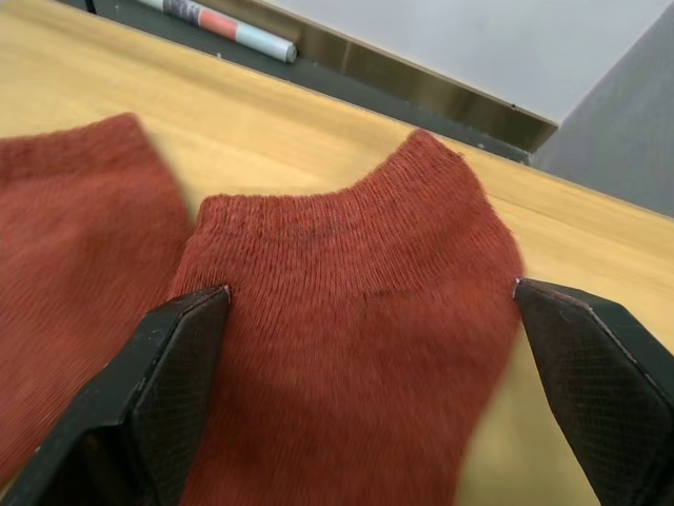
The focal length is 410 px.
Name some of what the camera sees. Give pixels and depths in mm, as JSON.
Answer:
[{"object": "outermost rust red sock", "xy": [358, 317], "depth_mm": 103}]

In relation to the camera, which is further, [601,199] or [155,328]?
[601,199]

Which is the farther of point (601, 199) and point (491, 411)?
point (601, 199)

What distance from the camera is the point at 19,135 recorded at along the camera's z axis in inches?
4.66

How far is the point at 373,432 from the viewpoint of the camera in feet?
0.294

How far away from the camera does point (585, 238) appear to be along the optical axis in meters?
0.132

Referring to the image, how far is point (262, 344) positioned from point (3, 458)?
0.055m

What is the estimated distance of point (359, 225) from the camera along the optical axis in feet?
0.374

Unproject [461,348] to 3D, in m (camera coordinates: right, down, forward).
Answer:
(0.030, 0.023, 0.098)

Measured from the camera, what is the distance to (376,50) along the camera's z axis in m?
0.872

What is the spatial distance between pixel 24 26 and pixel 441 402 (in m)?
0.184

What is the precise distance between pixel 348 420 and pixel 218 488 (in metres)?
0.030

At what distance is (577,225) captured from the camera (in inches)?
5.26

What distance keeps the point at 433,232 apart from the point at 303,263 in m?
0.036

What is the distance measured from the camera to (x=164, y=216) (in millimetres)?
114

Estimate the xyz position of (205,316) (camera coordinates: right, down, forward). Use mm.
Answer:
(-27, 13, 83)

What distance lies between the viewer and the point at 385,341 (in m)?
0.100
